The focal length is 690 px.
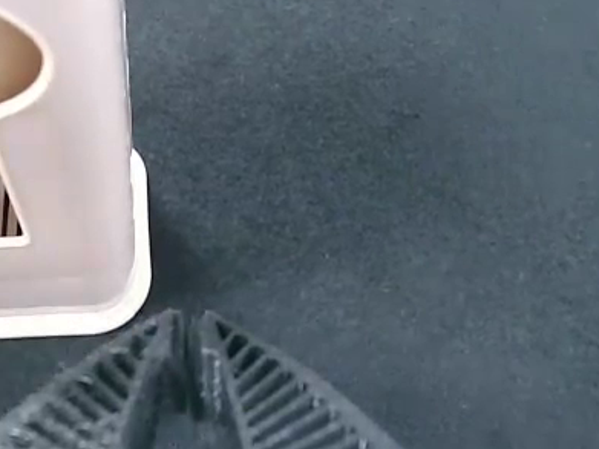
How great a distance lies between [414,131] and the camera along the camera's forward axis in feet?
0.794

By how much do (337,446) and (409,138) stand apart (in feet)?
0.506

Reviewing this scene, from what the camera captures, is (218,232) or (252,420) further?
(218,232)

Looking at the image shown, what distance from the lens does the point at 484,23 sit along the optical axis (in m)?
0.271

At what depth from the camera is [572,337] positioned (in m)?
0.216

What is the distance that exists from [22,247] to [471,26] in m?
0.190

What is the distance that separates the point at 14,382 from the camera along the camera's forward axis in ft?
0.595

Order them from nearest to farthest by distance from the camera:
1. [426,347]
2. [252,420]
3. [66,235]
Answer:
[252,420] < [66,235] < [426,347]

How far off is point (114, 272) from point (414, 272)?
91mm

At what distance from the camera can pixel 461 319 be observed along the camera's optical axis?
0.697ft

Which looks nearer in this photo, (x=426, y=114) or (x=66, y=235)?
(x=66, y=235)

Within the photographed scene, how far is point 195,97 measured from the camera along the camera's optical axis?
0.234 metres

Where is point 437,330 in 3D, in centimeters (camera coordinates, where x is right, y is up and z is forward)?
(4.0, -3.1, 21.0)

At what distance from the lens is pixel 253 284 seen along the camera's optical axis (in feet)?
0.676

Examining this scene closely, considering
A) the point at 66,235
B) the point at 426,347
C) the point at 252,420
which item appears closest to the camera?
the point at 252,420

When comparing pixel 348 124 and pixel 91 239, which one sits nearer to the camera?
pixel 91 239

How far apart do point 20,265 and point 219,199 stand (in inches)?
2.90

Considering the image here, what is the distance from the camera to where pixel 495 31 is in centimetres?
26.9

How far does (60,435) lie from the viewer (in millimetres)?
98

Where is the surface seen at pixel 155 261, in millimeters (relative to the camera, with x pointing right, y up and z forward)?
(-43, -11, 204)

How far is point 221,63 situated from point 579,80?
5.10 inches

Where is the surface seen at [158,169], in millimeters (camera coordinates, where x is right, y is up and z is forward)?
(-45, 18, 218)

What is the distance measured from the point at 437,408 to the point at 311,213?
0.067 metres
